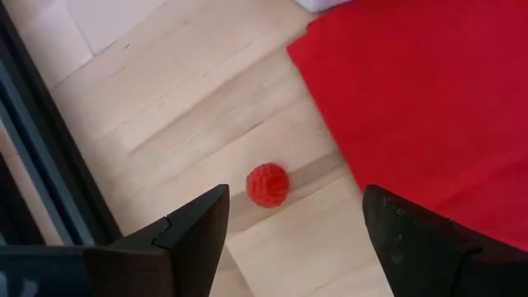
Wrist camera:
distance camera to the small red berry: 131 mm
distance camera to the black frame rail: 148 mm
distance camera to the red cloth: 129 mm
